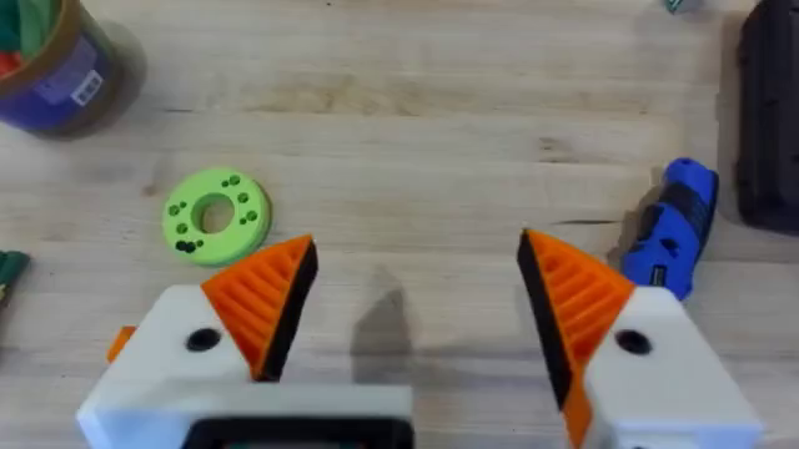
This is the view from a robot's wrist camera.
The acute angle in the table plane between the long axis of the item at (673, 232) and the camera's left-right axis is 59°.
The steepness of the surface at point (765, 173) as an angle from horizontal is 86°.
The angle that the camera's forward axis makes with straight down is 16°.
